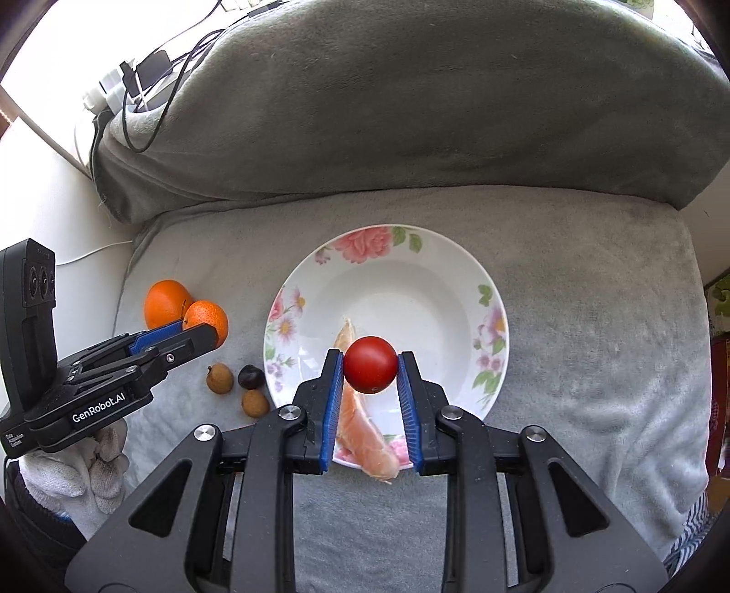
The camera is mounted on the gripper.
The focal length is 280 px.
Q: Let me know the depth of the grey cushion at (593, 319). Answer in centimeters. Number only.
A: 17.0
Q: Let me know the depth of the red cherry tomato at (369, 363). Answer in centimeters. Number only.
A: 11.3
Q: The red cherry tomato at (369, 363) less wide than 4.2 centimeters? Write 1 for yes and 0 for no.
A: 1
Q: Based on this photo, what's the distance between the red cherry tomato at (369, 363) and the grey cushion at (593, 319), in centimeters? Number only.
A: 19.0
